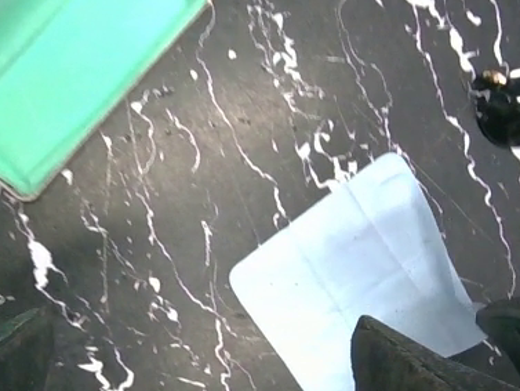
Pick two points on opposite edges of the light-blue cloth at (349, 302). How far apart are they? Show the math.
True size ~ 13.4 cm
Edges: (277, 351), (442, 241)
Apparent size = sqrt((442 - 277)**2 + (351 - 241)**2) = 198 px
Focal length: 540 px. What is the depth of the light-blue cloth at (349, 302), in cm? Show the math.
Distance from the camera = focal length * true size / apparent size = 540 * 13.4 / 198 = 36.5 cm
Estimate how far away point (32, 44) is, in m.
0.305
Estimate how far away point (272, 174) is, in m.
0.339
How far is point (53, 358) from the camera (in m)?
0.324
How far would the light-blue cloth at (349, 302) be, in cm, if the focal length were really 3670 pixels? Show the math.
Distance from the camera = focal length * true size / apparent size = 3670 * 13.4 / 198 = 248.4 cm
